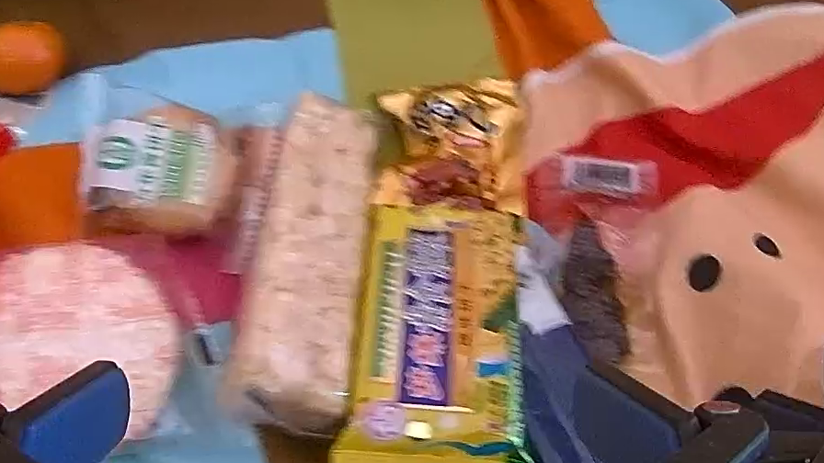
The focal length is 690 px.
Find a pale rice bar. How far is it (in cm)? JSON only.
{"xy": [305, 259], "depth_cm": 21.9}
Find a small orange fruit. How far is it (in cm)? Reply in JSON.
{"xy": [21, 55], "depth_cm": 25.1}
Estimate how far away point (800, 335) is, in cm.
21.1
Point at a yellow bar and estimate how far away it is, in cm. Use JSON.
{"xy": [444, 304], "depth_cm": 21.8}
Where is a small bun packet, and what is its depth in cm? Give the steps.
Position in the image: (158, 167)
Edge pixels: (82, 156), (237, 174)
Size in the image = √((237 − 82)² + (174 − 156)²) = 156 px
True size ≈ 5.7 cm
Depth = focal length × true size ÷ size in the image = 690 × 5.7 ÷ 156 = 25.2 cm
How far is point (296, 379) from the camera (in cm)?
19.2
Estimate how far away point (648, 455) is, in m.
0.100
